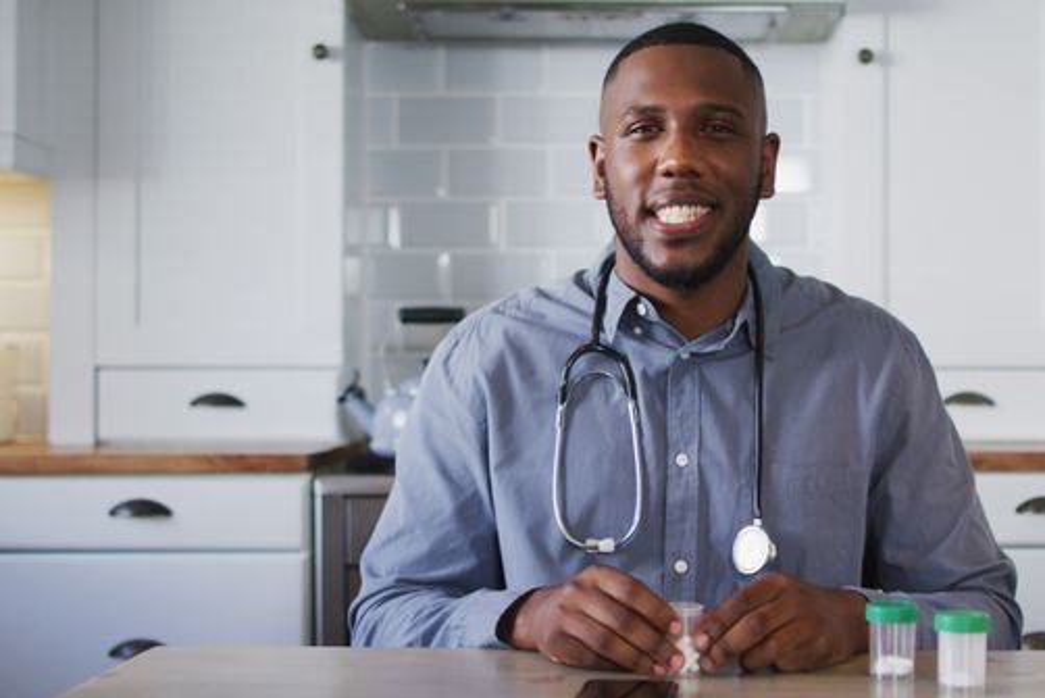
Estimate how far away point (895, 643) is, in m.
1.055
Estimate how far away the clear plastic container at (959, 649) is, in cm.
101.6
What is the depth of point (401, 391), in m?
2.877
